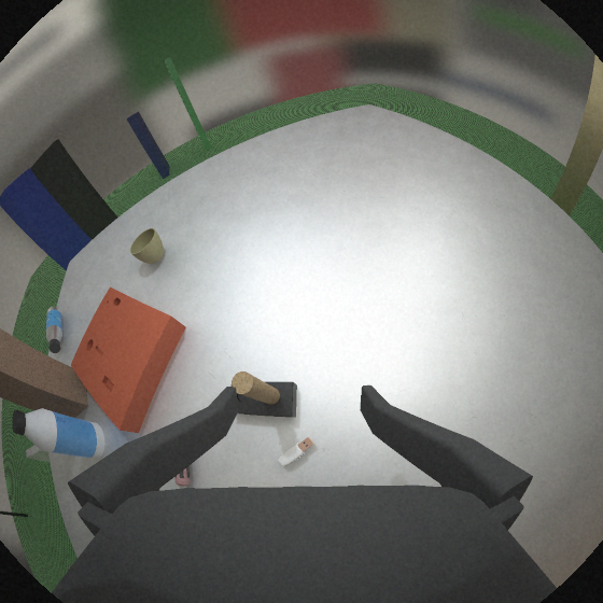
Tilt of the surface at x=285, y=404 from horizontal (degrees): 1 deg
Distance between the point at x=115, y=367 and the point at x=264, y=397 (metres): 0.22 m
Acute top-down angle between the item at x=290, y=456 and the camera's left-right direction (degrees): 39 deg
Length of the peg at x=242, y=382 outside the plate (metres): 0.06 m
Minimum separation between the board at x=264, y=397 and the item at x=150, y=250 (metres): 0.27 m
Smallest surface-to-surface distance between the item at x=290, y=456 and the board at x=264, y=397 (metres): 0.02 m
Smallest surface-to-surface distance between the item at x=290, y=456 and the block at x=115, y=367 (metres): 0.18 m
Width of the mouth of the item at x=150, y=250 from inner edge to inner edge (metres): 0.06 m
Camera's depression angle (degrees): 58 deg
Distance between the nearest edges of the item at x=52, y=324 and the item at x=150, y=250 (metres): 0.28 m
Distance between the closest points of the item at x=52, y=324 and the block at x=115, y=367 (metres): 0.14 m
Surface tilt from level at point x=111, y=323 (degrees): 0 deg
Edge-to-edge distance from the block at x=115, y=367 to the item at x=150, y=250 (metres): 0.07 m
